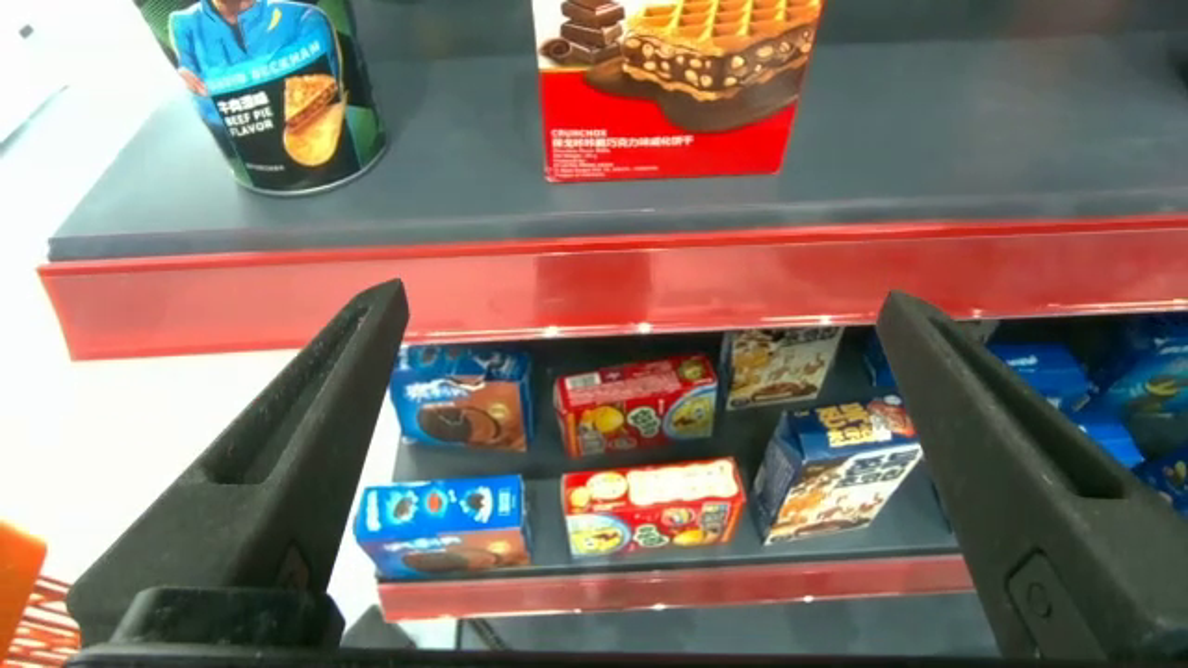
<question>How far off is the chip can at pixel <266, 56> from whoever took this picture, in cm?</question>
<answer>20.5</answer>
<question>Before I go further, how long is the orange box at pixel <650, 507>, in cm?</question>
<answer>14.0</answer>
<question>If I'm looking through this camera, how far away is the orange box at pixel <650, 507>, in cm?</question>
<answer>47.4</answer>
